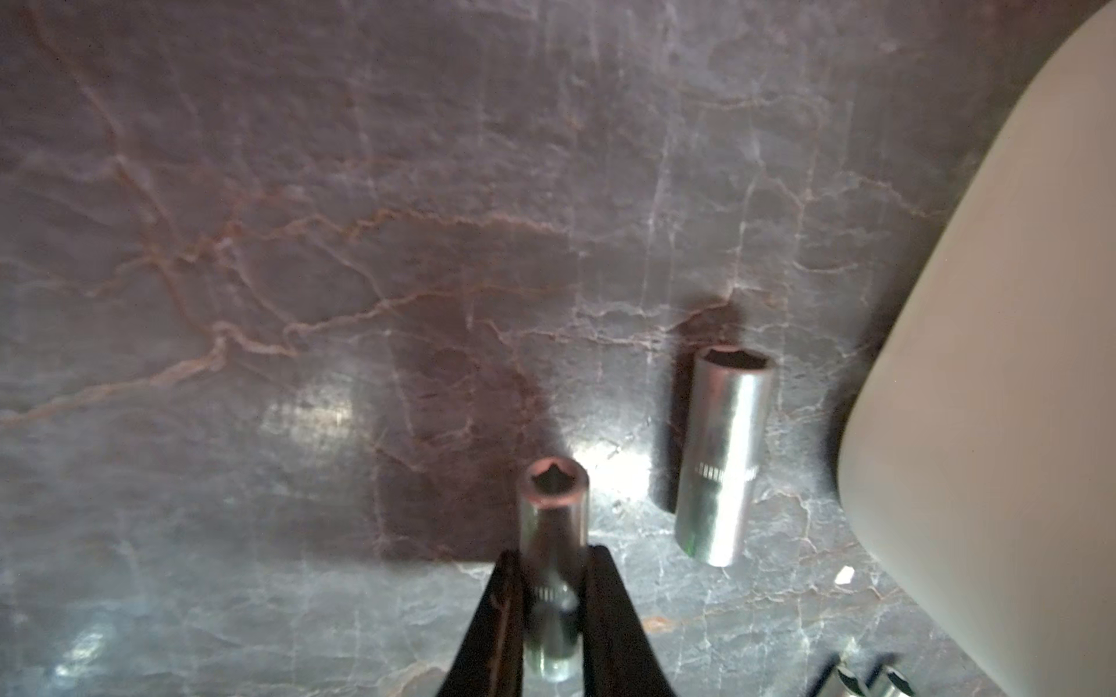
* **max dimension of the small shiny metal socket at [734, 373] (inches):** 1.9
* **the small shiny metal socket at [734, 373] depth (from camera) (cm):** 8.1
